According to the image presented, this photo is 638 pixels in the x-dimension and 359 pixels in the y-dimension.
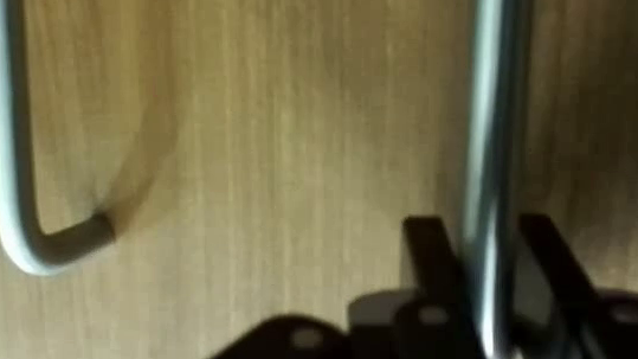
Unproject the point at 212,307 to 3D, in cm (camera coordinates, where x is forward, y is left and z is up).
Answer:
(22.2, 2.7, -3.3)

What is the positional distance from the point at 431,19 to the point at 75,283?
4.78 inches

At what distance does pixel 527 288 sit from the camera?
0.152 metres

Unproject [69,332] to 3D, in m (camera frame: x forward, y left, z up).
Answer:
(0.242, 0.069, -0.042)

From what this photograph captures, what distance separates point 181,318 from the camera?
22.7cm

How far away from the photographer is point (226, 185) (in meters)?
0.213

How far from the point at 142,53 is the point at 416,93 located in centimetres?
7.0

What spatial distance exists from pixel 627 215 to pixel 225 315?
0.332ft

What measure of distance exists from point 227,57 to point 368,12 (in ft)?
0.120

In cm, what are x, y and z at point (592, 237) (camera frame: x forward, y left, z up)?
(18.3, -5.8, -1.2)

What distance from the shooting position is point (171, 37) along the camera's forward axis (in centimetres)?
21.0

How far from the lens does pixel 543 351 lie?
0.142 meters

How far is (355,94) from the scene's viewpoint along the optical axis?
7.70 inches

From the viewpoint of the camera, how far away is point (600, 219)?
18.2cm

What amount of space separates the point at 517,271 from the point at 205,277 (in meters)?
0.091

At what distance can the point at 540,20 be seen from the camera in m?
0.179

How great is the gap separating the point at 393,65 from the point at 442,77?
0.037 feet

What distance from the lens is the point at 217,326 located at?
223 mm
